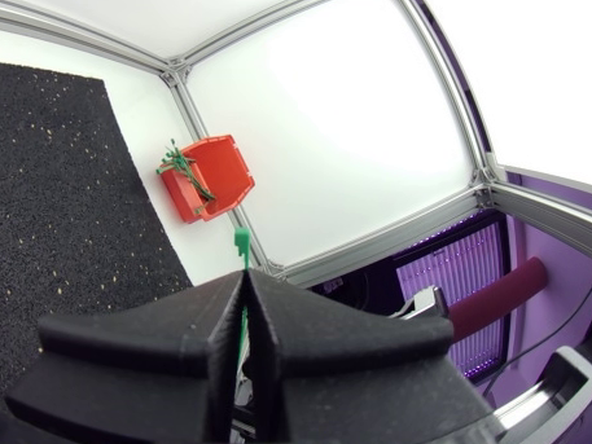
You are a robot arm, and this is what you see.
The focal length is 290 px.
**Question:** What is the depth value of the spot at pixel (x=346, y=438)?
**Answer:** about 2.9 centimeters

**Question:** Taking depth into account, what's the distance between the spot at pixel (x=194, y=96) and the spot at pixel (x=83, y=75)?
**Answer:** about 43.2 centimeters

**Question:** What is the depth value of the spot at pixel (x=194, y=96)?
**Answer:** about 78.2 centimeters

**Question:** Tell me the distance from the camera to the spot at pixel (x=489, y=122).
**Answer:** about 66.0 centimeters

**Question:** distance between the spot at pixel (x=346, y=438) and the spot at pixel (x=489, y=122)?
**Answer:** about 88.1 centimeters

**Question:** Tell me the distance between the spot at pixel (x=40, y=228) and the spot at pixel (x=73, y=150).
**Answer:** about 13.7 centimeters

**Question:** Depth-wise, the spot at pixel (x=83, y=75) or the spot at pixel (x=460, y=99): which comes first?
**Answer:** the spot at pixel (x=83, y=75)

